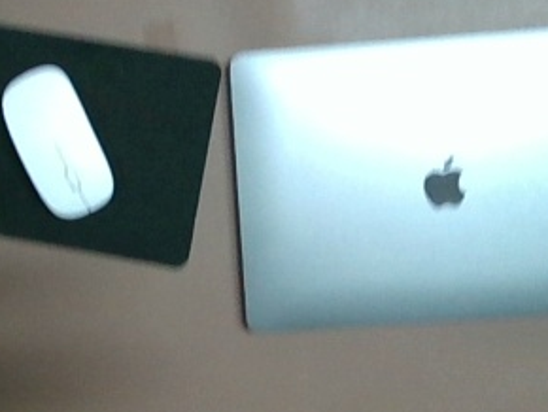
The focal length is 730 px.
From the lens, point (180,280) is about 0.560m away.
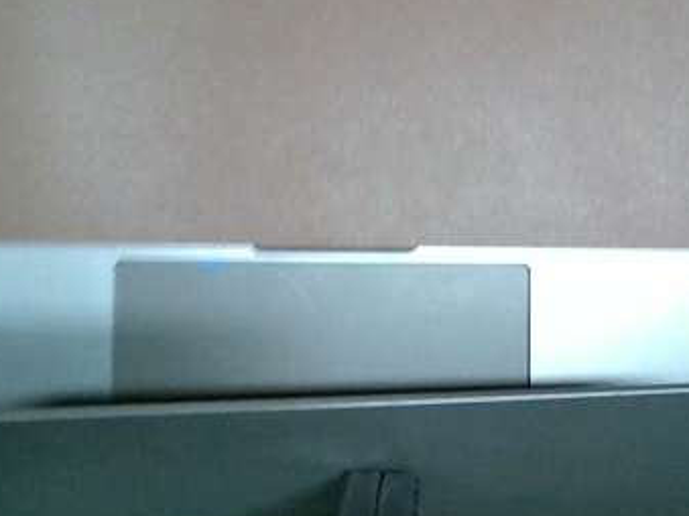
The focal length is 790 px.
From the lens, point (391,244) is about 0.268m away.
